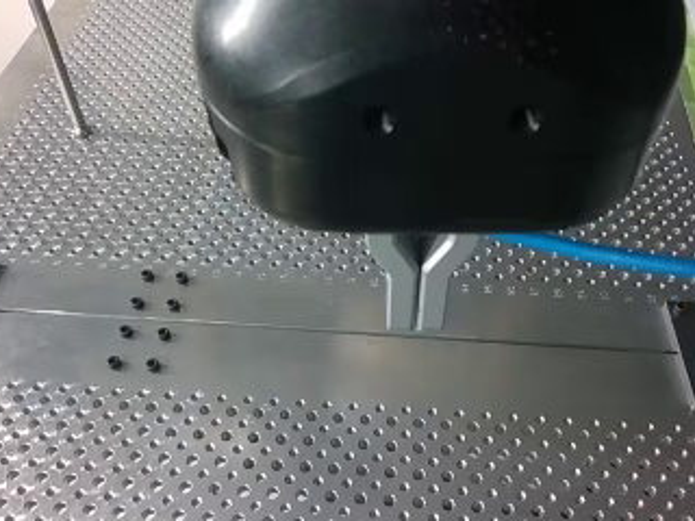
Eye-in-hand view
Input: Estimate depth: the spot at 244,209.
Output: Approximately 640 mm.
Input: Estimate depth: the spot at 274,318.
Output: Approximately 551 mm.
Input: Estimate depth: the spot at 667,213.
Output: Approximately 635 mm.
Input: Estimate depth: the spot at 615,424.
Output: Approximately 484 mm.
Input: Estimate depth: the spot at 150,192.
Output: Approximately 655 mm.
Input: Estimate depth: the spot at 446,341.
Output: Approximately 534 mm.
